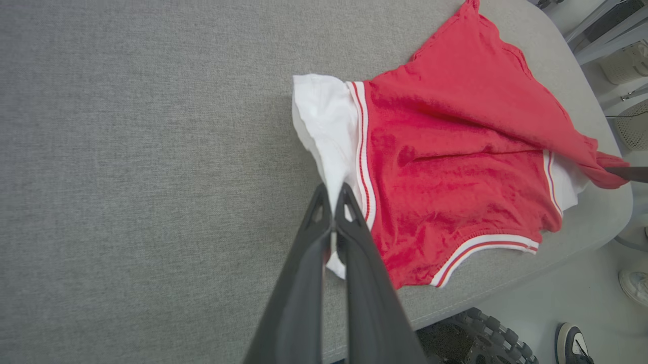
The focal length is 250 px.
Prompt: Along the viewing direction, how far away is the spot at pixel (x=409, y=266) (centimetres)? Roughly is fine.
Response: 20 cm

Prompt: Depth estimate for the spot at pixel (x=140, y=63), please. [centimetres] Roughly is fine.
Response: 17 cm

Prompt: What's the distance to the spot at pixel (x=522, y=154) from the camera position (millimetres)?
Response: 282 mm

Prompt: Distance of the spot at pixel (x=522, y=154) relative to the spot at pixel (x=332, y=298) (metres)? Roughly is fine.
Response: 0.27 m

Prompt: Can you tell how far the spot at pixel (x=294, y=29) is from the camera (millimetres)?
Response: 219 mm

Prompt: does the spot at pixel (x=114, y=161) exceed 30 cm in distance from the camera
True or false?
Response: false

